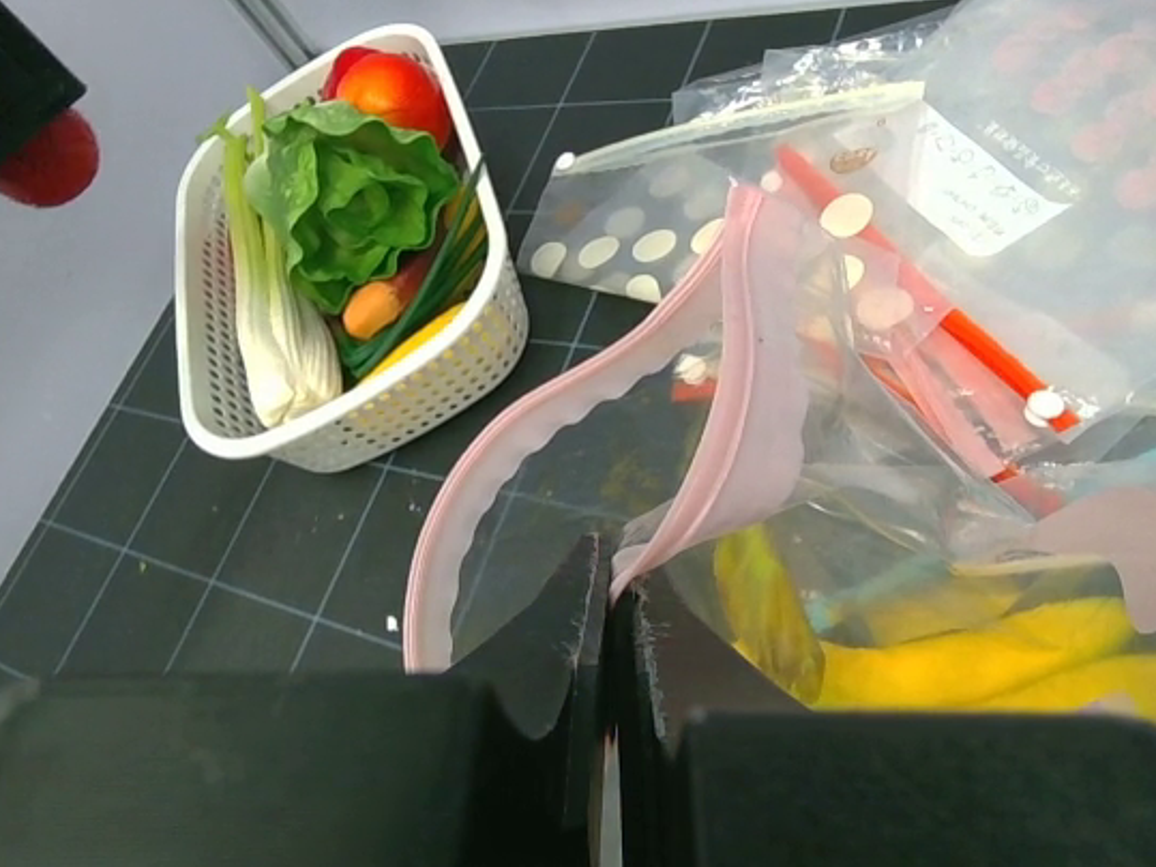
Operator: How far should the jaws open to grab the lettuce? (in meters)
Robot: 0.101 m
Operator: what is distance of the basket to the camera
(in meters)
Robot: 0.499 m
